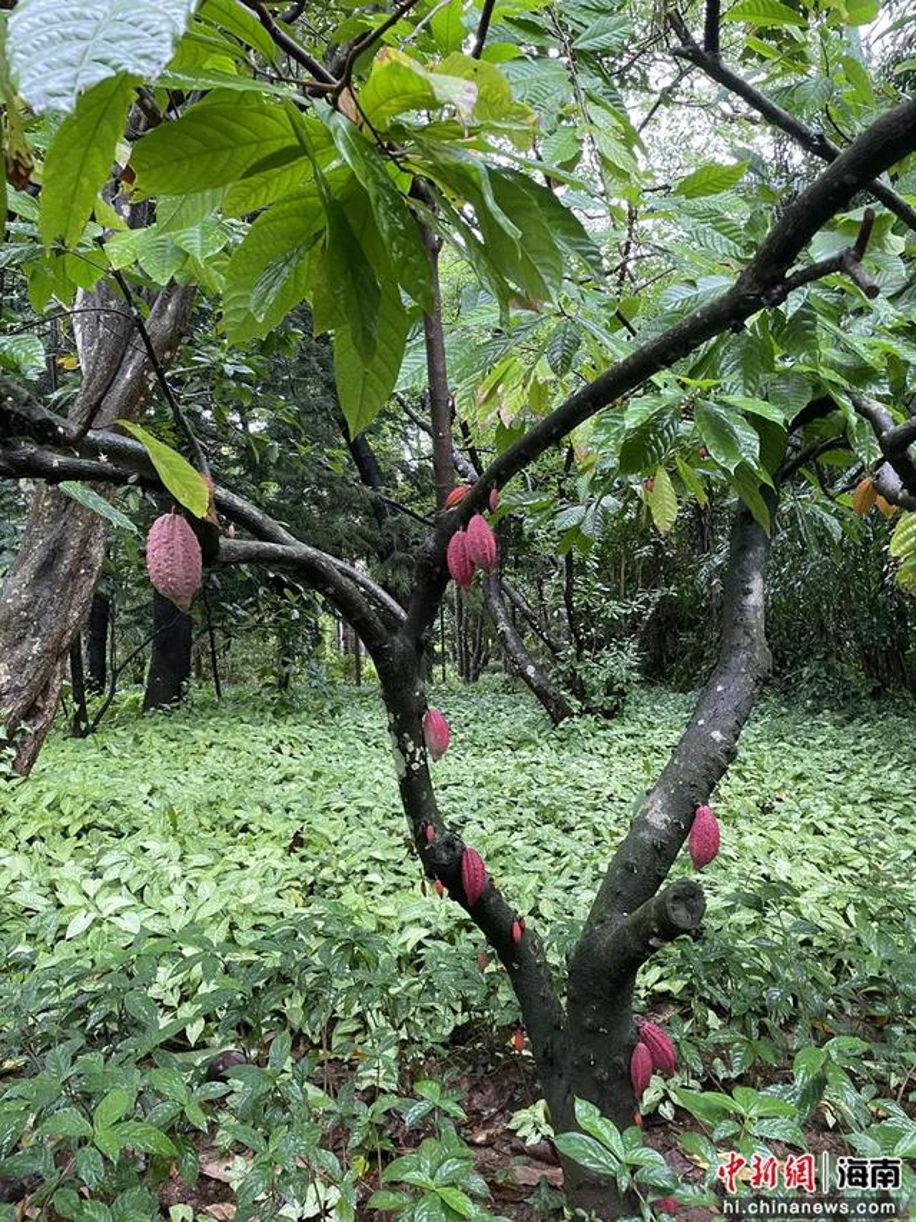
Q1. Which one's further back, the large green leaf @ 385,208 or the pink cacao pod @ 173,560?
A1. the pink cacao pod

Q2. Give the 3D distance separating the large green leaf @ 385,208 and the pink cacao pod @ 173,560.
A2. about 23.3 in

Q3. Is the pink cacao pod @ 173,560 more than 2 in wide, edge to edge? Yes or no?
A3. yes

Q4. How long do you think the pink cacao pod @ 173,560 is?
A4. about 5.6 in

